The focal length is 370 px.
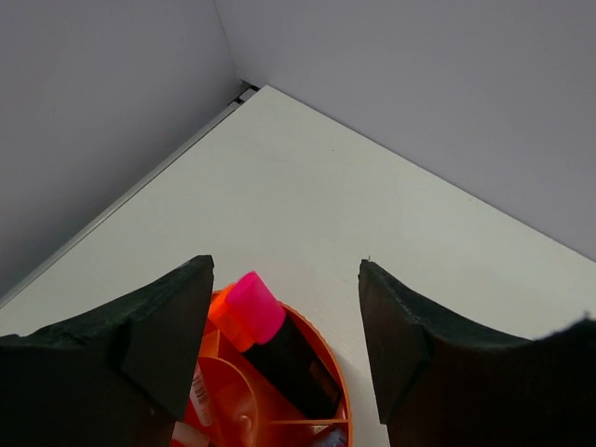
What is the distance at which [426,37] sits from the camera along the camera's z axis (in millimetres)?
266

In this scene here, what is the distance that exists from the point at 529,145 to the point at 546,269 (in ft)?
0.357

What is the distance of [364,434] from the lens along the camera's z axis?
0.866ft

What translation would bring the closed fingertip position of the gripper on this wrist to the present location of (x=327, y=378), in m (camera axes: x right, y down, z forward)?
(0.023, 0.072, 0.062)

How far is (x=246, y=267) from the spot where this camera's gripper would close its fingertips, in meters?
0.199

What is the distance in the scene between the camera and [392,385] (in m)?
0.097

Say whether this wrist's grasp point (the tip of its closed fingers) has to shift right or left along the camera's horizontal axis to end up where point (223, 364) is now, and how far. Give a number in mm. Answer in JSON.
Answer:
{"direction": "left", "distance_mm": 32}

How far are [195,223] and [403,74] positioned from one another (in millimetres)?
241

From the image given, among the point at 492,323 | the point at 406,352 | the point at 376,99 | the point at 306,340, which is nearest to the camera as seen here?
the point at 406,352

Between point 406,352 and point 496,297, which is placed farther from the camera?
point 496,297

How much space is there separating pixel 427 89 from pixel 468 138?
0.053 metres

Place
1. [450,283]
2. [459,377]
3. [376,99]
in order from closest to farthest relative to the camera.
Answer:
[459,377]
[450,283]
[376,99]

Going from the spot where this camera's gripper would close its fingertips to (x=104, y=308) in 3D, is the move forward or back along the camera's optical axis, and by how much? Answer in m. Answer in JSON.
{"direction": "back", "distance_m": 0.058}

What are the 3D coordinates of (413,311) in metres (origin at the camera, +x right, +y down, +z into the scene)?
(0.029, 0.021, 0.091)

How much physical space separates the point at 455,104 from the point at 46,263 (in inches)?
16.85

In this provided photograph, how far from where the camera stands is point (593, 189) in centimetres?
25.9

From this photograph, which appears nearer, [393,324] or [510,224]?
[393,324]

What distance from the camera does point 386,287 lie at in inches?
4.31

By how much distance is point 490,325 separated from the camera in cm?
28.9

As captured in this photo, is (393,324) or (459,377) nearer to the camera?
(459,377)

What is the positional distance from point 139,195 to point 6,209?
122 millimetres

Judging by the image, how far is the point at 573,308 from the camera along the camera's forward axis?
0.942 feet

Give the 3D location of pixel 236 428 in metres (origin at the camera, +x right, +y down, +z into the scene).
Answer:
(-0.033, 0.107, 0.192)

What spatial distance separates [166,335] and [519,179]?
0.303 meters

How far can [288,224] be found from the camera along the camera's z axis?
0.359 m

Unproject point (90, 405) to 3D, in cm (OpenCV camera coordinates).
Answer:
(-3.7, 3.2, 6.5)

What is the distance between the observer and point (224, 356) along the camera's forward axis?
7.71 inches
